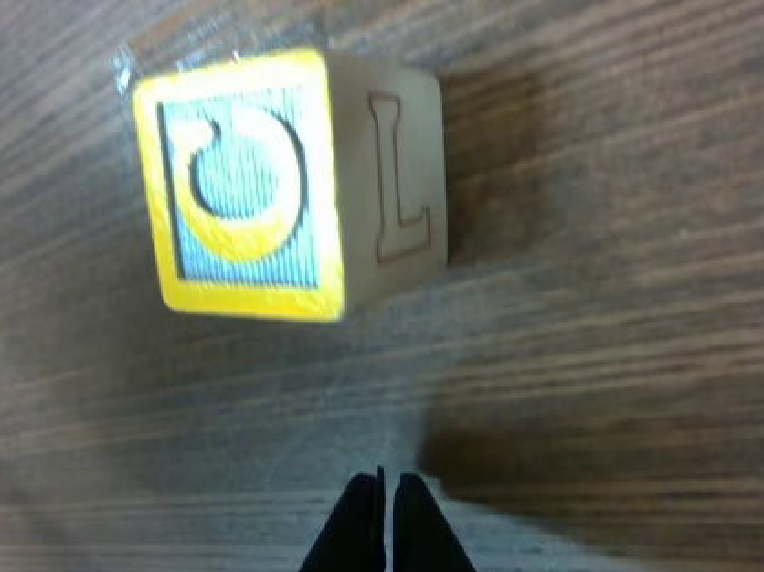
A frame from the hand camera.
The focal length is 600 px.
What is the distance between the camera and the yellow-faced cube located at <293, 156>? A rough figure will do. Approx. 6 centimetres.
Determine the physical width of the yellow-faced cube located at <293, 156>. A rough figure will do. Approx. 4 centimetres.
